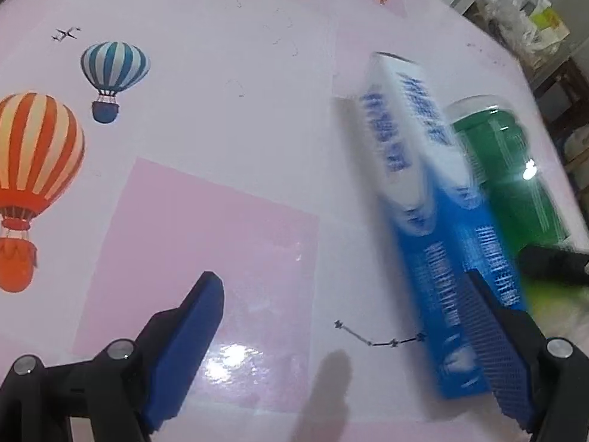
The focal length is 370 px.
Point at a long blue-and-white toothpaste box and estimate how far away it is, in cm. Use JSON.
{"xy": [437, 210], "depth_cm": 17.2}
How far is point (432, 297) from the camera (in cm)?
16.8
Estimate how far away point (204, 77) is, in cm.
19.8
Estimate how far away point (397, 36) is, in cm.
36.0
